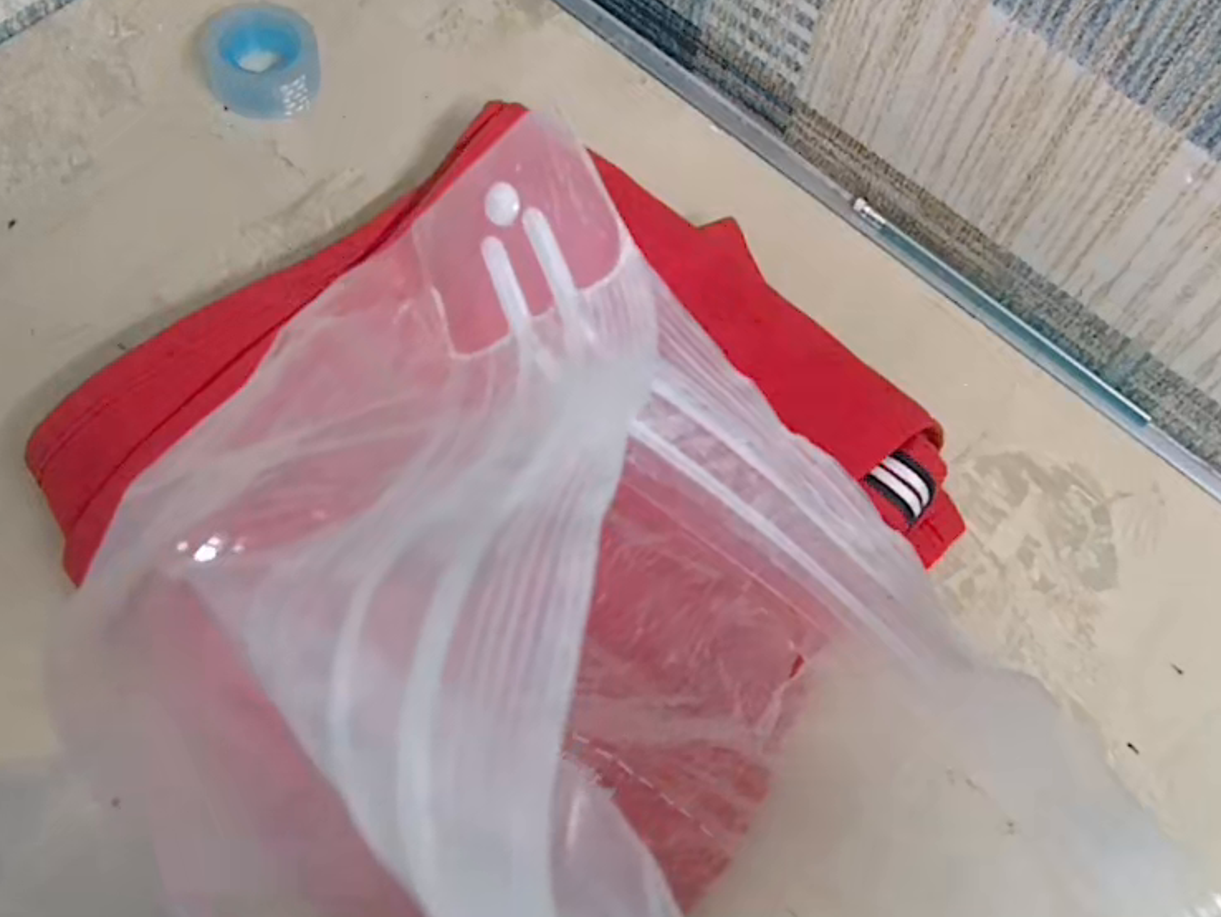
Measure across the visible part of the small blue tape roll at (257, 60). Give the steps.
Actual span: about 5.4 cm
Opposite edges: (199, 62), (320, 62)
Span in the image = 320 - 199 = 121 px
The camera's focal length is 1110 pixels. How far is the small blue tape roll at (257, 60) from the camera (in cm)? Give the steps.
Depth = focal length * actual span / span in the image = 1110 * 5.4 / 121 = 49.5 cm
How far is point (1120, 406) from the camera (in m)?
0.577
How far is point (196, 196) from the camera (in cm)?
49.8
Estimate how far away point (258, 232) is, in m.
0.495
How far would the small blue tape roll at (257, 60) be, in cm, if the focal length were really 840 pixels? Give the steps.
Depth = focal length * actual span / span in the image = 840 * 5.4 / 121 = 37.5 cm
